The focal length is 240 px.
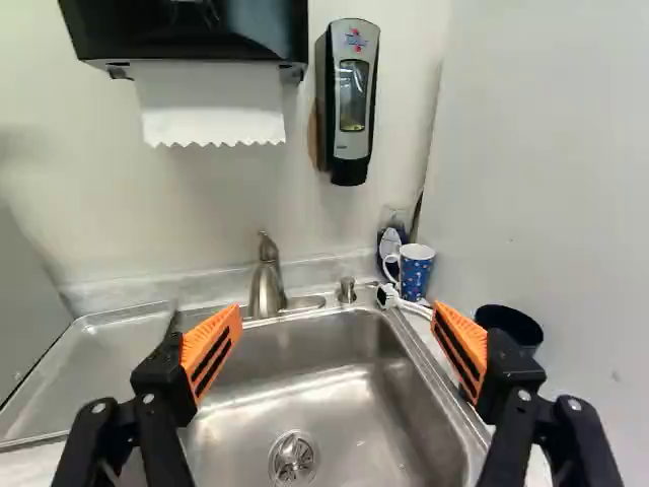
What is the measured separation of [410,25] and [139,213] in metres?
0.730

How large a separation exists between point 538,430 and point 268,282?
1.223ft

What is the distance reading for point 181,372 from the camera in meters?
0.113

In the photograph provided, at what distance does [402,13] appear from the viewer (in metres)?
0.493

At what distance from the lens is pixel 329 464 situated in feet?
1.693

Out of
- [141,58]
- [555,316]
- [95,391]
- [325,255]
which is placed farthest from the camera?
[325,255]

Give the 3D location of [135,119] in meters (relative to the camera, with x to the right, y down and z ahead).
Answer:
(-0.395, -0.266, 0.469)

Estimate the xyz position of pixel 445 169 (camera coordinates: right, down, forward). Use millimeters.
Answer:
(257, -192, 555)

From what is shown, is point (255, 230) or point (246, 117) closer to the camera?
point (246, 117)

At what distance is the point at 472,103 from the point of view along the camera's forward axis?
46.2cm

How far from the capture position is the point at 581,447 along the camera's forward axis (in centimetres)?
8.1

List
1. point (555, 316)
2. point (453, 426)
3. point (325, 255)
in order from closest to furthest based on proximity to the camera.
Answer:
point (555, 316)
point (453, 426)
point (325, 255)

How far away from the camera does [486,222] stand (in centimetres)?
45.9

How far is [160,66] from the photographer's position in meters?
0.317

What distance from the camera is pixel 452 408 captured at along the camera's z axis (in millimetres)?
414

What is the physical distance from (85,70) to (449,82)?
0.707 m

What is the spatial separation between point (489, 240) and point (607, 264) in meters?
0.179

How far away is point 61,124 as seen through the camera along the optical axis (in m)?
0.438

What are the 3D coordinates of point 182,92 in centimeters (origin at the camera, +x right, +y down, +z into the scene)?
(-21.5, -22.6, 33.5)

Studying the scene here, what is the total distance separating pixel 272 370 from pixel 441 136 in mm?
724

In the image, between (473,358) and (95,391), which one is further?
(95,391)

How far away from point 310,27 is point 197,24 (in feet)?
0.898

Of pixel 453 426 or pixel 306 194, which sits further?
pixel 306 194
